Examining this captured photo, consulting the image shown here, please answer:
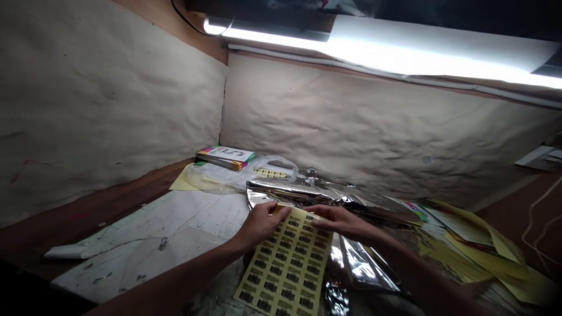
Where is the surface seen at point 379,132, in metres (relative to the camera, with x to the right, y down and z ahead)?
(0.388, -0.124, 0.510)

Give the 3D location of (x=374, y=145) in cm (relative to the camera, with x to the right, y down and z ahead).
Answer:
(39.2, -6.1, 53.8)

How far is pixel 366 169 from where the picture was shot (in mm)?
601

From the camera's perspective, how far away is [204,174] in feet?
1.637

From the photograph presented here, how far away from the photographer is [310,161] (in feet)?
2.108

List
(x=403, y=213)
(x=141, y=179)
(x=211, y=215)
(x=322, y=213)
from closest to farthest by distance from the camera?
(x=322, y=213) < (x=211, y=215) < (x=141, y=179) < (x=403, y=213)

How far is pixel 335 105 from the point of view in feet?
1.653

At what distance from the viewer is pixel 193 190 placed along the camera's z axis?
0.442 m

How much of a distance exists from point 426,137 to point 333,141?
0.307 m

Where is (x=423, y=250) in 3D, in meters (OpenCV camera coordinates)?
(0.426, 0.352, 0.391)

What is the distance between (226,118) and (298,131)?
0.336 metres

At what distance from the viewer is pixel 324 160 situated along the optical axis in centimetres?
62.0

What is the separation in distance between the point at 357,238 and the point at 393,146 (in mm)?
480

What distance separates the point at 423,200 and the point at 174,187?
101.2cm

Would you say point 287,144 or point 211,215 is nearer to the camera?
point 211,215

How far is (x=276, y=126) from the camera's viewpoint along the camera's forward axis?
585 mm

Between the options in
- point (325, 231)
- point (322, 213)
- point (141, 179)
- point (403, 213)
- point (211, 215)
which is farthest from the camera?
point (403, 213)

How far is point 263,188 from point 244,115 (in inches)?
16.36

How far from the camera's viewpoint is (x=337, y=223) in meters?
0.273

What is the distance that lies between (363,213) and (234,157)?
53.9 centimetres

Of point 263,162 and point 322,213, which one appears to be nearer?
point 322,213

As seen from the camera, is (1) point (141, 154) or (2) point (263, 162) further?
(2) point (263, 162)

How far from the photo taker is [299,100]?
0.517m
